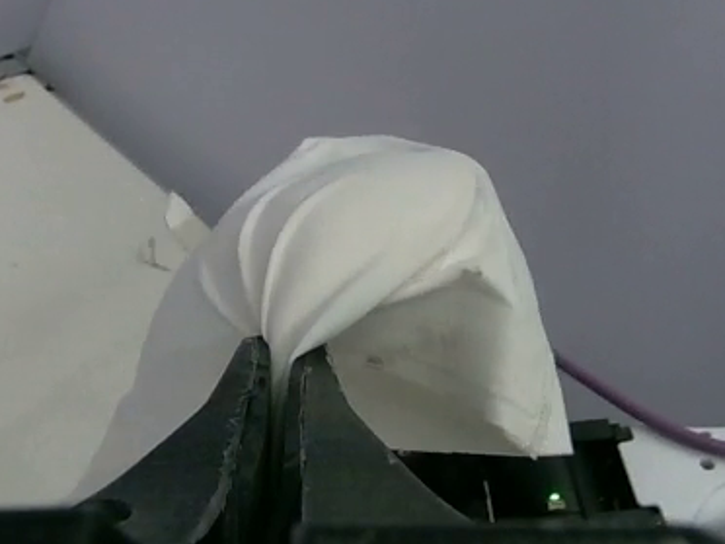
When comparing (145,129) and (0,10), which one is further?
(145,129)

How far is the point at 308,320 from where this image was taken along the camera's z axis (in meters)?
0.137

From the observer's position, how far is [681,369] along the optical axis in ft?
2.454

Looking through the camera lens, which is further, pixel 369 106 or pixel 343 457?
pixel 369 106

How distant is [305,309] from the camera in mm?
137

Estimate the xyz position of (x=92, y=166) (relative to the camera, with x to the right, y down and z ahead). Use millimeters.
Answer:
(-279, -109, 769)

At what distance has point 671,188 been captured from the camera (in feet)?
2.230

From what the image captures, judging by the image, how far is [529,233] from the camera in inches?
29.25

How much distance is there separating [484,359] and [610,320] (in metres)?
0.637

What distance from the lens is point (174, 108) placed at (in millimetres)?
824

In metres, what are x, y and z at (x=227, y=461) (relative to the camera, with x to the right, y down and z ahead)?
(-0.016, 0.022, 0.089)

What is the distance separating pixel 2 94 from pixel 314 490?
31.64 inches

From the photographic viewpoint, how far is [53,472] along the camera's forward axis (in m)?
0.532

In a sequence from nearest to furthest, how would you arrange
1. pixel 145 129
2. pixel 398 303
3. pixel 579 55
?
pixel 398 303, pixel 579 55, pixel 145 129

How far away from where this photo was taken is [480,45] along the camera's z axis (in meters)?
0.684

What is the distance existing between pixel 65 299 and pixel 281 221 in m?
0.548

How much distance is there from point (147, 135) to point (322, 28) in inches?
10.00

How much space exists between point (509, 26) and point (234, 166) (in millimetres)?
330

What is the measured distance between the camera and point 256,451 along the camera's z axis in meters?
0.096

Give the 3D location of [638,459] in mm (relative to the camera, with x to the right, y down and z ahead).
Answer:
(132, 90, 374)

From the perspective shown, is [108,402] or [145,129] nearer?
[108,402]

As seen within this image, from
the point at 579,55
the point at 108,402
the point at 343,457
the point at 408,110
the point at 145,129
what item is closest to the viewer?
the point at 343,457

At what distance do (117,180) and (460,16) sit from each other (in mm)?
383
